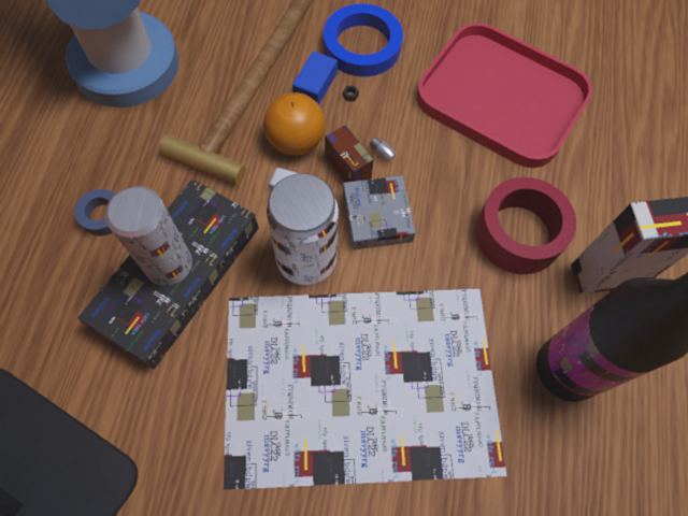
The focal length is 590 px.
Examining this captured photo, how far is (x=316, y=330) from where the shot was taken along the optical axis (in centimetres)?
68.3

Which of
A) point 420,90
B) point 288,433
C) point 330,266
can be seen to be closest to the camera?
point 288,433

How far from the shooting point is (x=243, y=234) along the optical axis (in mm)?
696

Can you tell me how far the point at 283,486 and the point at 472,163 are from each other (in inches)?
18.02

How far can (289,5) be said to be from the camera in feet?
2.79

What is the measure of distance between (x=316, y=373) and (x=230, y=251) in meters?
0.17

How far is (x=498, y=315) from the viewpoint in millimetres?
695

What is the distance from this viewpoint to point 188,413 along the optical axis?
643 millimetres

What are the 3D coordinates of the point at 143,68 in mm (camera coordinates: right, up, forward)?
(-264, 250, 782)

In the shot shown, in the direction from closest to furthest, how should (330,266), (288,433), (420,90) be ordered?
(288,433), (330,266), (420,90)

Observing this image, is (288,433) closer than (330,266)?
Yes

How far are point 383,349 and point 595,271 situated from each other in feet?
0.83

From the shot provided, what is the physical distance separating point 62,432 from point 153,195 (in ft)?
0.91

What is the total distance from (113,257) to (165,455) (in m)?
0.24

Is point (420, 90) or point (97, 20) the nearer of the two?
point (97, 20)

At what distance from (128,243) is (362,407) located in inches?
11.82

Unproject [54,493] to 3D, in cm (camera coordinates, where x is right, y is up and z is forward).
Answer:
(-29.3, -23.9, 59.9)

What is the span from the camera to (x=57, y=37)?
2.770 feet

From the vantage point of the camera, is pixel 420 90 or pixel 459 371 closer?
pixel 459 371

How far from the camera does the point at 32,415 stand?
2.064 ft

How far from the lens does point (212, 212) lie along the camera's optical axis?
69.5 cm

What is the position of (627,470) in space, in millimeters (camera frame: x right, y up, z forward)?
(301, -226, 631)

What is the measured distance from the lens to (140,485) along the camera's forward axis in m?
0.61
